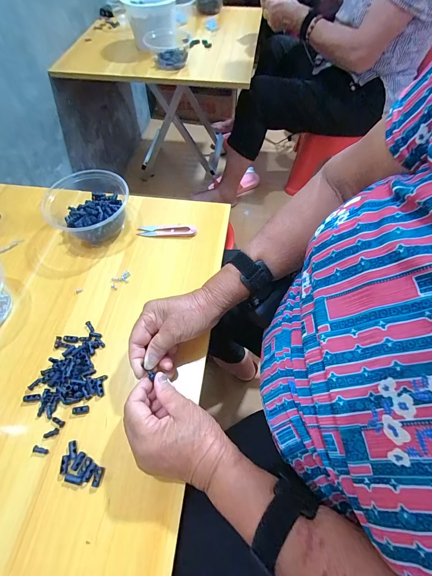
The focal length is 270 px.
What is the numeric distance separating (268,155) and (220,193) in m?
0.44

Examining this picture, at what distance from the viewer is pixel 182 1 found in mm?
891

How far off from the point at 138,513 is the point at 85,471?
0.240 ft

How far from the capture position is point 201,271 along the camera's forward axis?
1.458 ft

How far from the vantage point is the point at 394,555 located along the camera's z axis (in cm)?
15.5

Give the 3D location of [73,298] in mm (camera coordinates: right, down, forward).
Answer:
(-217, 17, 414)

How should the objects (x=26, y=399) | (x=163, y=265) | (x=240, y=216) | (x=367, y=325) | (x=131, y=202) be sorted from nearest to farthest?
(x=367, y=325) → (x=26, y=399) → (x=163, y=265) → (x=131, y=202) → (x=240, y=216)

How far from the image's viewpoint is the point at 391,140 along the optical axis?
0.23 meters

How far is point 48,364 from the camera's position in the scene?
14.24 inches

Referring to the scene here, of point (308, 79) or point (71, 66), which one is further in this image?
point (308, 79)

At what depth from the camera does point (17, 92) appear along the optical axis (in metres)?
0.67

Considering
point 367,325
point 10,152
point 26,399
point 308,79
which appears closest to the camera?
point 367,325

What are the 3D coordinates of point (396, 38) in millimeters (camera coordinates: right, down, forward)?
(471, -651, 711)

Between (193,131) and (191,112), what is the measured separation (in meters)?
0.15

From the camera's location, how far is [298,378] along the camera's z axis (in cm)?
25.8

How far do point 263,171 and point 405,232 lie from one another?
4.157 feet

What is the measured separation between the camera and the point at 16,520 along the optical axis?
0.926ft

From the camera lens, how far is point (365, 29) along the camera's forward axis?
70.6 centimetres

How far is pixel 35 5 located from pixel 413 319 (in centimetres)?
110.3

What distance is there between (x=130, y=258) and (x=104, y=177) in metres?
0.15

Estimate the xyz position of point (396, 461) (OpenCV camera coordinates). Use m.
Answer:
(0.103, 0.099, 0.155)

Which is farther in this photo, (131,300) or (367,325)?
(131,300)

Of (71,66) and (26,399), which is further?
(71,66)
